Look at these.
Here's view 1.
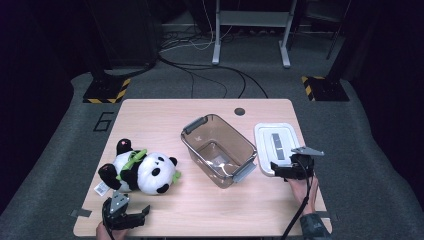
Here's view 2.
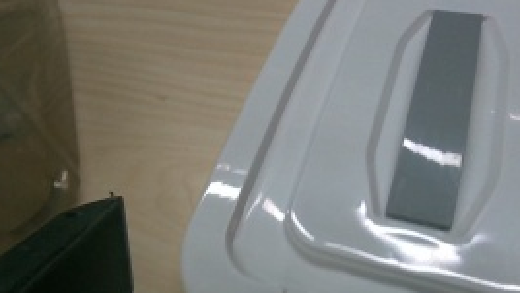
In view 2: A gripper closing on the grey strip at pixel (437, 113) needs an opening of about 2.6cm.
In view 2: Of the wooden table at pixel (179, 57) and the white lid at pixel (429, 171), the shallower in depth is the white lid.
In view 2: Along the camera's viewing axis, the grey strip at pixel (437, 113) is 18.7cm out.
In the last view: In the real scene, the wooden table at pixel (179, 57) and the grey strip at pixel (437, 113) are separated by 14.2cm, point to point.
